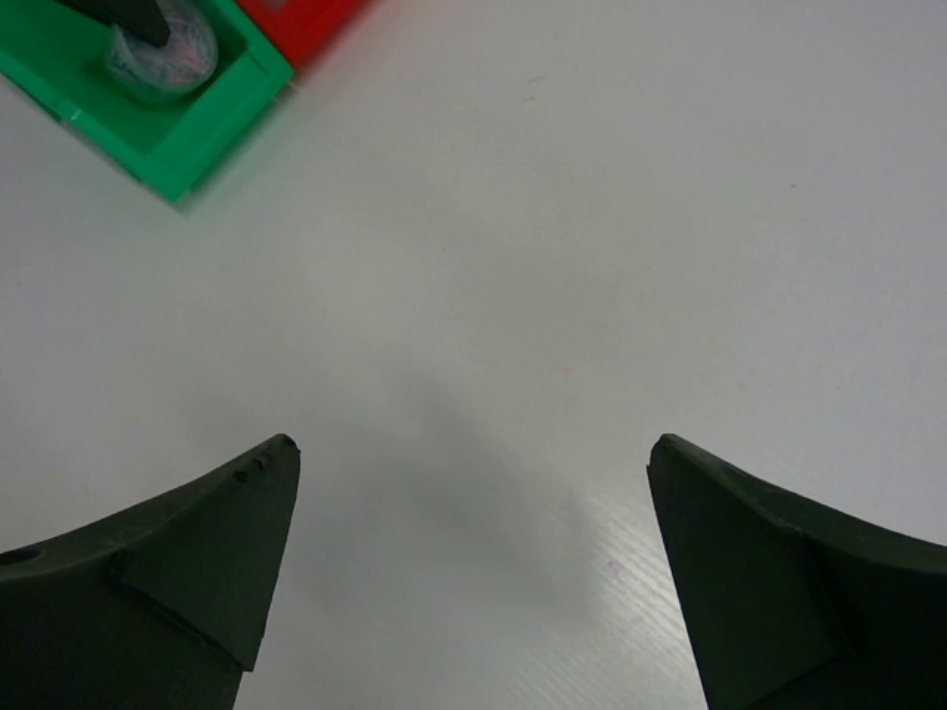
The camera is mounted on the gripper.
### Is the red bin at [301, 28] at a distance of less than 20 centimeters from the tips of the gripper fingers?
No

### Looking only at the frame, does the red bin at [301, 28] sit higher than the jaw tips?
Yes

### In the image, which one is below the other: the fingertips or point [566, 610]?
Point [566, 610]

